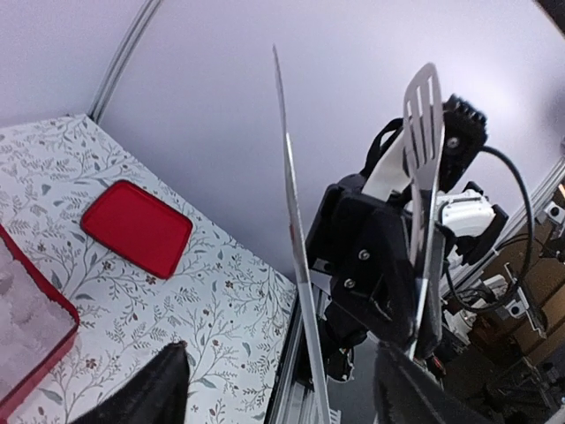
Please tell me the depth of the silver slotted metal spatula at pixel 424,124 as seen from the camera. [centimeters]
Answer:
about 14.5 cm
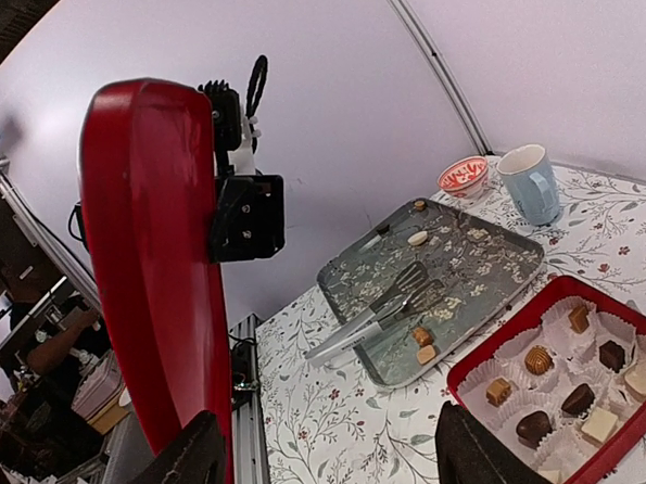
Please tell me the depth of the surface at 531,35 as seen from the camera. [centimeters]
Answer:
about 48.0 cm
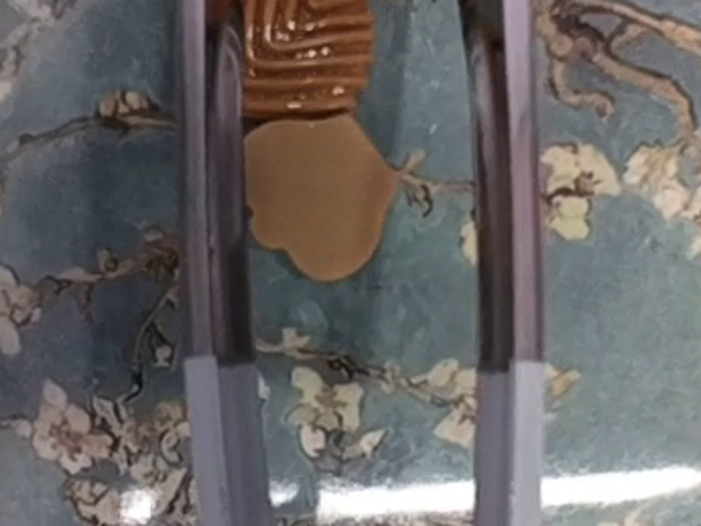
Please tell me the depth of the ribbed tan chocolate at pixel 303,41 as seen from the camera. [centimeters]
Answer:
about 10.3 cm
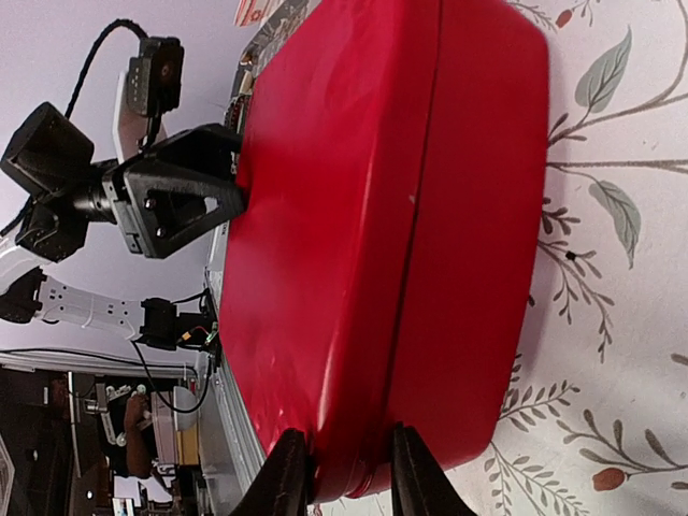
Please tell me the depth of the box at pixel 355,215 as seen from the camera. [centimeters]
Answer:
about 8.2 cm
